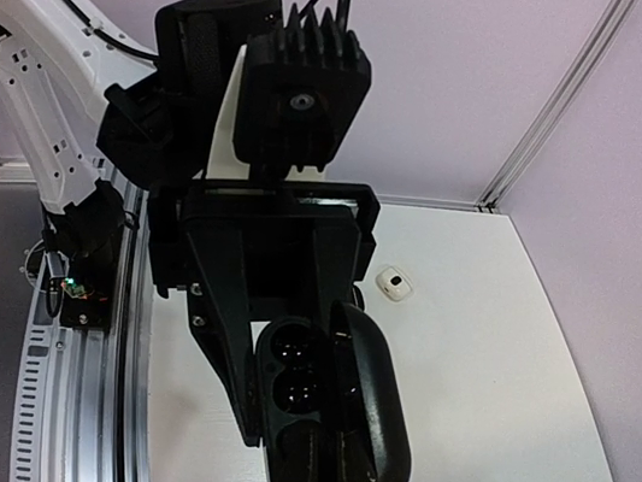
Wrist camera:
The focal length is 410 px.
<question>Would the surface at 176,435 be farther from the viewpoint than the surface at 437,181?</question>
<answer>No</answer>
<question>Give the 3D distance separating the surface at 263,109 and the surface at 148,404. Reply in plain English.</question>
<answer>In the real scene, the surface at 263,109 and the surface at 148,404 are separated by 17.0 in, point to point.</answer>
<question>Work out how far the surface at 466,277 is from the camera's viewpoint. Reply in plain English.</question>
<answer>The camera sees the surface at 466,277 at a depth of 27.3 in.</answer>
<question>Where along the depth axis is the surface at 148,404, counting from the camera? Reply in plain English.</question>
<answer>In camera coordinates, the surface at 148,404 has a depth of 16.9 in.</answer>
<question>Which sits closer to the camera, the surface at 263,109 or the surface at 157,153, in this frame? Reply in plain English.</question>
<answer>Between the surface at 263,109 and the surface at 157,153, the one more in the foreground is the surface at 263,109.</answer>
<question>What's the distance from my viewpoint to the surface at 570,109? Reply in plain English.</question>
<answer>The picture puts the surface at 570,109 at a depth of 26.0 in.</answer>
